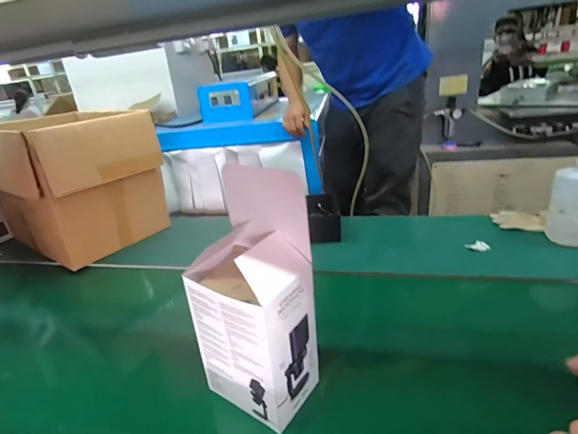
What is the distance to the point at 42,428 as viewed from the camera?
560mm

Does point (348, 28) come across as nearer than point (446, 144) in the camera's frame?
Yes

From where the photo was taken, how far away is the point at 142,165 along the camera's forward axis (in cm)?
108.2

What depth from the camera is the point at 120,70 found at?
1.921 m

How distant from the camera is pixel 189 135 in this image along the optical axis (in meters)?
1.449

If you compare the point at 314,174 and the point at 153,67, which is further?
the point at 153,67

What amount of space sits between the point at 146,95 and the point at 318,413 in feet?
6.212

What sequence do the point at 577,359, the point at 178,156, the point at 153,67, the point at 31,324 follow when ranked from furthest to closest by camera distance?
the point at 153,67 > the point at 178,156 > the point at 31,324 > the point at 577,359

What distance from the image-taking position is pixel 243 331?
0.468 metres

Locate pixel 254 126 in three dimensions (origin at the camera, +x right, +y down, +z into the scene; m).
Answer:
(-0.140, -0.353, 1.395)

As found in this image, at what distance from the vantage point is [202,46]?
2190 mm

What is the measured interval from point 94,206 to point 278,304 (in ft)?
2.598

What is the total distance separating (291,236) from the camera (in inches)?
20.21

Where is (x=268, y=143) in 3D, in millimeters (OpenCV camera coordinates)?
(-85, -290, 1418)

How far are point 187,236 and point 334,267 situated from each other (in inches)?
23.24

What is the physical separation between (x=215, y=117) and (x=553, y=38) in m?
1.736

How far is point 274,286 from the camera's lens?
0.458 m

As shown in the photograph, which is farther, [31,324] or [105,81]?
[105,81]

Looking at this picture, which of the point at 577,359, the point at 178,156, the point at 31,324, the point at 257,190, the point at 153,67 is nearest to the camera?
the point at 577,359

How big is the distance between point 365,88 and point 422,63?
201 millimetres

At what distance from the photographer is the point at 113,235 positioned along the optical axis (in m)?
1.077

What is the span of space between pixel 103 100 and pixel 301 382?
2.045 m

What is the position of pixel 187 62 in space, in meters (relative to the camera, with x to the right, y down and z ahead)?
(-0.598, -0.903, 2.044)
